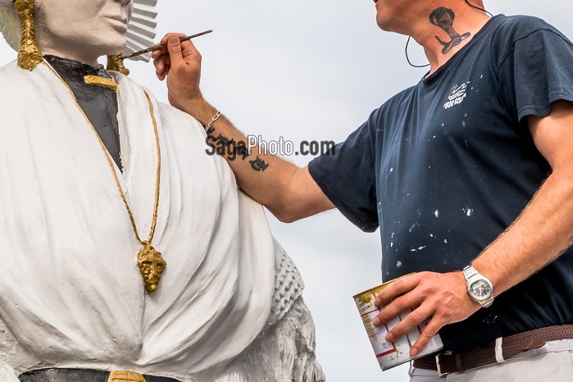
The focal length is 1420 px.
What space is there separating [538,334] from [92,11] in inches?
68.4

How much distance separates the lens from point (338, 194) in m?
5.36

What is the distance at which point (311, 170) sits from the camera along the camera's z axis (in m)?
5.41

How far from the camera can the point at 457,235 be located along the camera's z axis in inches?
179

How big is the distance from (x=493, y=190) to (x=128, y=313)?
51.1 inches

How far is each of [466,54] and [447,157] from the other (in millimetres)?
425

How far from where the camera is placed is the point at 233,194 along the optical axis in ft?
15.1

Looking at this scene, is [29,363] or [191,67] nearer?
[29,363]

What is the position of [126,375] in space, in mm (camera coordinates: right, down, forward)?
(-455, 523, 4048)

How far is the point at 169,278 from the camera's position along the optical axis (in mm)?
4170

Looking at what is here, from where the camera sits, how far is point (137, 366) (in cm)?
408

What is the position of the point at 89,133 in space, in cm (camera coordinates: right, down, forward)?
(-60, -18, 433)

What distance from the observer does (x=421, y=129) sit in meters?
4.84

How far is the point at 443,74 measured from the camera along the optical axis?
4962 millimetres

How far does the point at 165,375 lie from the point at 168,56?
1.32 metres

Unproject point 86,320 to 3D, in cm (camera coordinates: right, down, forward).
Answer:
(-56, 36, 398)

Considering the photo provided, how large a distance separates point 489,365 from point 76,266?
4.52 ft

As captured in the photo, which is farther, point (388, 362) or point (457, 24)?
point (457, 24)

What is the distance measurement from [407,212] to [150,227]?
0.96 m

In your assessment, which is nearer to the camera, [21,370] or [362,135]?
[21,370]

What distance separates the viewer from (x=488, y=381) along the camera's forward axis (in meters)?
4.49
